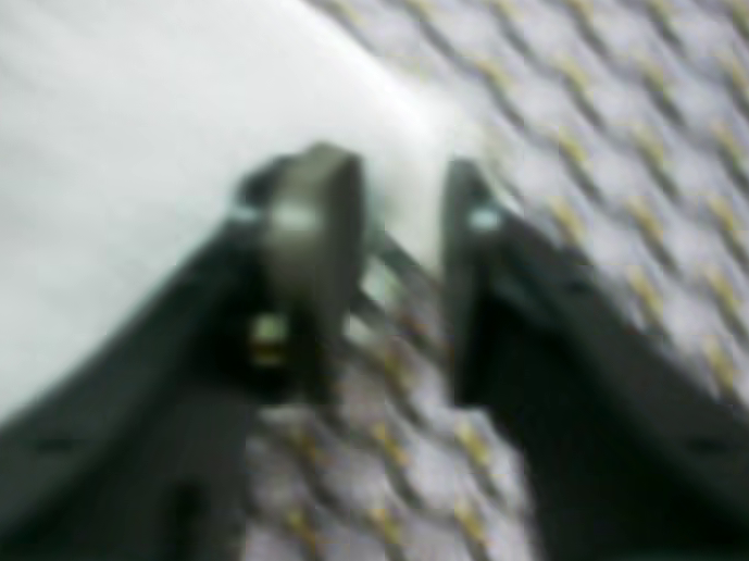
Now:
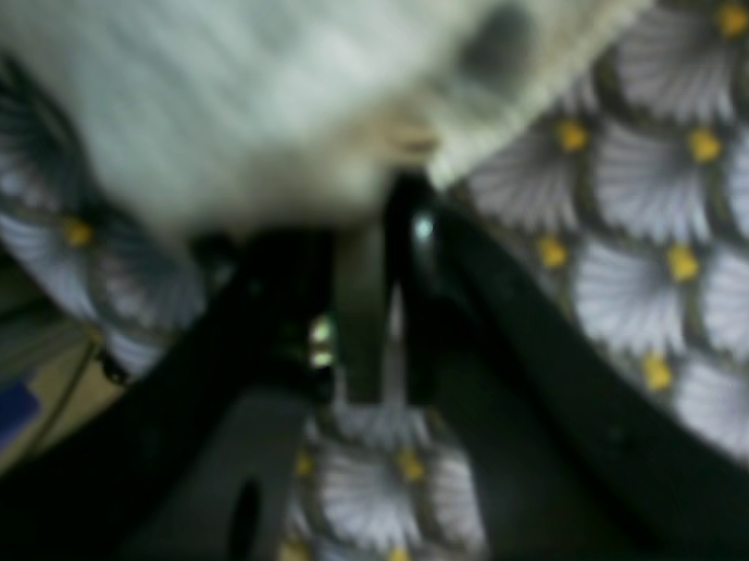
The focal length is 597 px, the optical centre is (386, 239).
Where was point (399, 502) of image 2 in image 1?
out of view
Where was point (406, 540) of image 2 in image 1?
out of view
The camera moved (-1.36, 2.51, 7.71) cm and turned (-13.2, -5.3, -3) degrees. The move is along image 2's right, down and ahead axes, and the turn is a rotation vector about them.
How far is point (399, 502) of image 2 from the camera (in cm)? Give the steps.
In image 1: out of view, so can't triangulate
Depth ≈ 14.0 cm
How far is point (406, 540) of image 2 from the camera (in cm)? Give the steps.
In image 1: out of view, so can't triangulate
Depth ≈ 14.2 cm
